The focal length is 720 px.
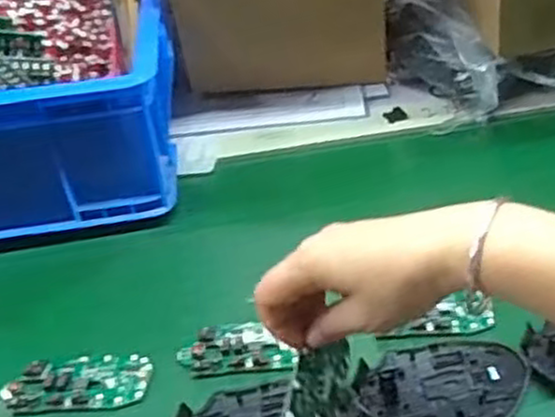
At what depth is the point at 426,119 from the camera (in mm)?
753

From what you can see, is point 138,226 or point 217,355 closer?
point 217,355

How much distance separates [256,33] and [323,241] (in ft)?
1.57

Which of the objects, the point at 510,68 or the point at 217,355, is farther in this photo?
the point at 510,68

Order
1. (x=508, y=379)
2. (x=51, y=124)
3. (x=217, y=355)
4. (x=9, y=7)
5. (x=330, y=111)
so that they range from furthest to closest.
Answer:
(x=330, y=111) → (x=9, y=7) → (x=51, y=124) → (x=217, y=355) → (x=508, y=379)

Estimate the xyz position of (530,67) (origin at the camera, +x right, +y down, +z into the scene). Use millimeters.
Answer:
(273, -153, 741)

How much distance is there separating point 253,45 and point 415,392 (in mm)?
471

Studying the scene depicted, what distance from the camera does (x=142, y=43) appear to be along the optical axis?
0.64m

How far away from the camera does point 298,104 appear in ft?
2.71

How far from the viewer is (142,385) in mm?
530

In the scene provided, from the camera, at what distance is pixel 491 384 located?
0.48m

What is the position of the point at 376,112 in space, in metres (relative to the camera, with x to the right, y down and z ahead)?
(0.111, -0.106, 0.786)

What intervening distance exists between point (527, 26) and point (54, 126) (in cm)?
45.2

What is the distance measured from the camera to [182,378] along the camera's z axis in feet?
1.74

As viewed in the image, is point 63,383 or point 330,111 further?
point 330,111

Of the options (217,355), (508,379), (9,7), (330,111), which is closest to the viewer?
(508,379)

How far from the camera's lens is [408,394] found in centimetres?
48.4

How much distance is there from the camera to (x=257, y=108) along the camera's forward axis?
0.83 meters

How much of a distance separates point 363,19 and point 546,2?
19.8 cm

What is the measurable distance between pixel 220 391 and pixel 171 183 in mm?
249

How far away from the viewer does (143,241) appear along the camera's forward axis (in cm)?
67.4

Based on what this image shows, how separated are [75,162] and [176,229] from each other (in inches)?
4.13

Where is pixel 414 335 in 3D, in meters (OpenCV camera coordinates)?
(0.101, 0.093, 0.527)
